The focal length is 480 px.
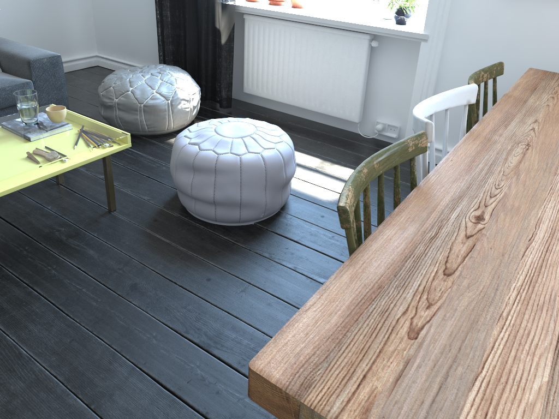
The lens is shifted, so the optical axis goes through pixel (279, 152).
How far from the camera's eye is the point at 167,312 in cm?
172

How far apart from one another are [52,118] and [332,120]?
1.90 m

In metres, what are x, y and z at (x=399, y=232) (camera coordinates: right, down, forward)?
(0.24, 0.16, 0.98)

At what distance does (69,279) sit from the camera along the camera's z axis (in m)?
1.86

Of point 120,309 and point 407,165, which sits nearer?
point 120,309

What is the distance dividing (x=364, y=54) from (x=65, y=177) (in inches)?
75.4

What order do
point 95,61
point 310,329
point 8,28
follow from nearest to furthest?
point 310,329 → point 8,28 → point 95,61

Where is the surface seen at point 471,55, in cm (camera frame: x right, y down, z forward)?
(107, -54, 267)

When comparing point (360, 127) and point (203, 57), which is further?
point (203, 57)

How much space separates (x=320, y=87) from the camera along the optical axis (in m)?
3.32

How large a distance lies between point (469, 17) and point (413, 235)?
79.6 inches

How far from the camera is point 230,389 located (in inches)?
57.1

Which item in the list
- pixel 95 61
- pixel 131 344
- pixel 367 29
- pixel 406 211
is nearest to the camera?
pixel 406 211

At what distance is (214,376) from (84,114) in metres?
2.50

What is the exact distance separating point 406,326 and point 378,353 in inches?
3.0

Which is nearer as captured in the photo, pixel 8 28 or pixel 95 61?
pixel 8 28

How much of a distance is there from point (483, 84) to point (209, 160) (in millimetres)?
1605

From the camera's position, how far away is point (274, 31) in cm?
339

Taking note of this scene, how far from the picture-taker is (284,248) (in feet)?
6.91

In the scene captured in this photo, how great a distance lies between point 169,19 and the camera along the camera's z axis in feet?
12.1

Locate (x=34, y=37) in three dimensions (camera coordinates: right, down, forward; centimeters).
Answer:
(-207, -97, 407)

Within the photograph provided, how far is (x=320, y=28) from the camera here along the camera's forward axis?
3170mm

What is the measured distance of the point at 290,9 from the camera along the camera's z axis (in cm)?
336
